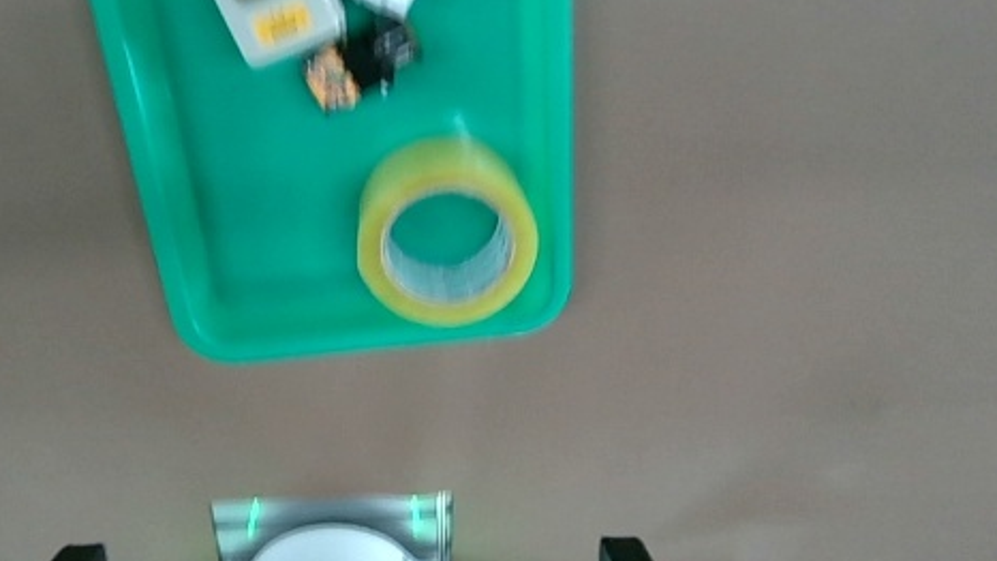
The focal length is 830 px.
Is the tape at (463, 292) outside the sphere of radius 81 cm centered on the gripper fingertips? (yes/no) no
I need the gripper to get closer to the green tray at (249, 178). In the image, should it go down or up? up
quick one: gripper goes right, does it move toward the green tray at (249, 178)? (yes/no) no
